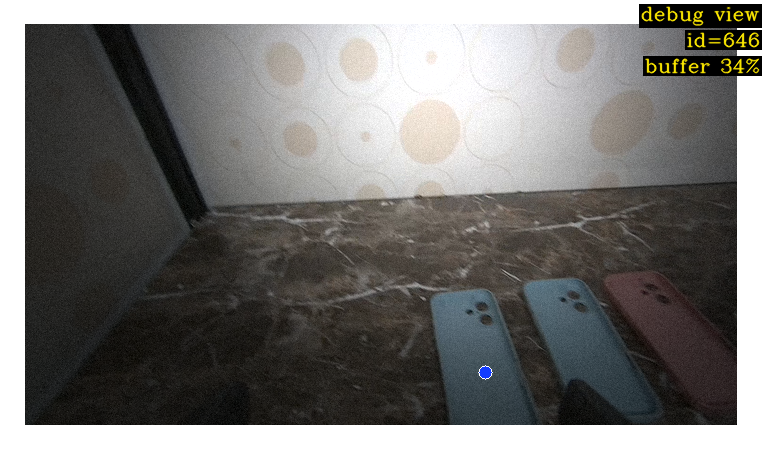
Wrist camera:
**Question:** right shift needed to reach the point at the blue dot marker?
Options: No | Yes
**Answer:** Yes

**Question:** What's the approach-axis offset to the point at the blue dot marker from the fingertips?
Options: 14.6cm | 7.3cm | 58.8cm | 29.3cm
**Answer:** 14.6cm

